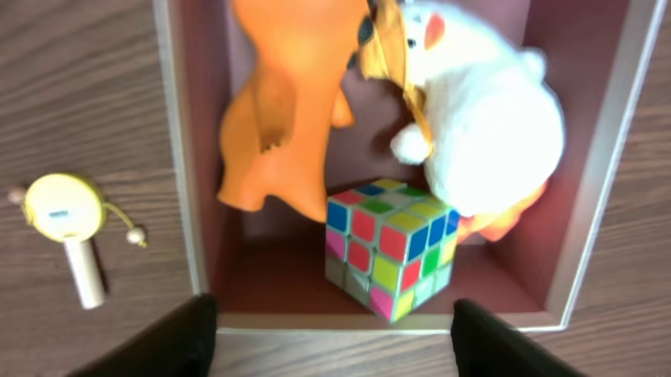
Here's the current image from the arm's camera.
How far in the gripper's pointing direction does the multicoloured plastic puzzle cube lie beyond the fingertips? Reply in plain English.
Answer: Roughly 73 mm ahead of the tips.
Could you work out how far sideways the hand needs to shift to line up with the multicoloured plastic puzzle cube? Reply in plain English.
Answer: 28 mm to the right to line up with the multicoloured plastic puzzle cube.
